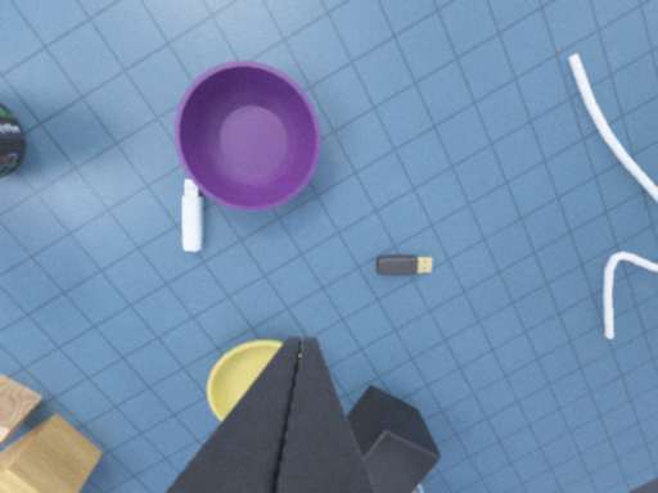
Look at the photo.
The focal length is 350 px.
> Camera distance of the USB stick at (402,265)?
27.0 cm
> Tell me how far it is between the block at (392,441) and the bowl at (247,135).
24.4 cm
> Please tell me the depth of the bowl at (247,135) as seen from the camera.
24.0 cm
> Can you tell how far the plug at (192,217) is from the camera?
24.4 cm
